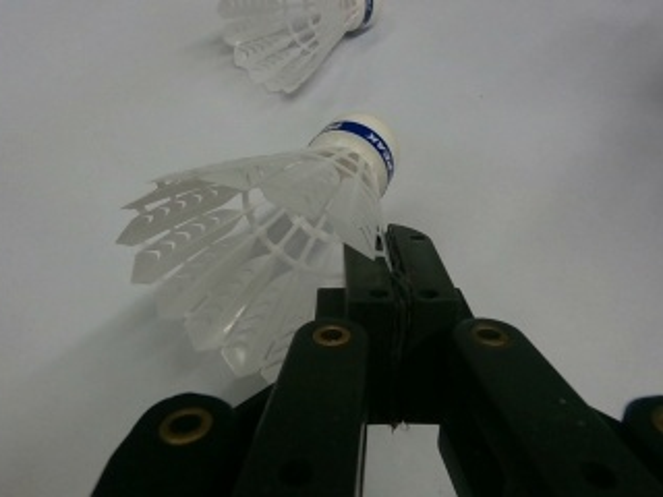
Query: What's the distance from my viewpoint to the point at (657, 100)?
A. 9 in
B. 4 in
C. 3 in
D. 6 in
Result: A. 9 in
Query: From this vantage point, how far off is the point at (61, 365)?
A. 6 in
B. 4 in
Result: A. 6 in
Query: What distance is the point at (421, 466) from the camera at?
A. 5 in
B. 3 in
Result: A. 5 in
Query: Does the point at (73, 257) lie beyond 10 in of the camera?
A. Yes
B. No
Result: B. No
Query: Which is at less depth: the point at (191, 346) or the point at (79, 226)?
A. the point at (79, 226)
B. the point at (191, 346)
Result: B. the point at (191, 346)
